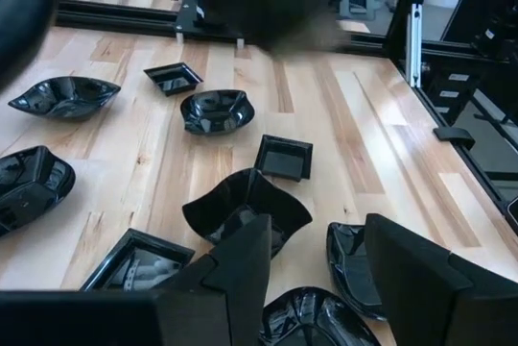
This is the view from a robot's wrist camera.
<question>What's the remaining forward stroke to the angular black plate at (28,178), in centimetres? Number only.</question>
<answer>15.7</answer>
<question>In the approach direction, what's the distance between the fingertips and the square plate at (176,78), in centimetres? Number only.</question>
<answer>36.8</answer>
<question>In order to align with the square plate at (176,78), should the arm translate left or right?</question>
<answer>left</answer>
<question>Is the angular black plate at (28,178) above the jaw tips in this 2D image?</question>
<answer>yes</answer>
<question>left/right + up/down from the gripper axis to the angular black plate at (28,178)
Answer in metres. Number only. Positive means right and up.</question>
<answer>-0.244, -0.039</answer>
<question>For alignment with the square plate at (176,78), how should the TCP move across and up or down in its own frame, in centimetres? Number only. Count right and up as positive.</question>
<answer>-17.7, 3.5</answer>
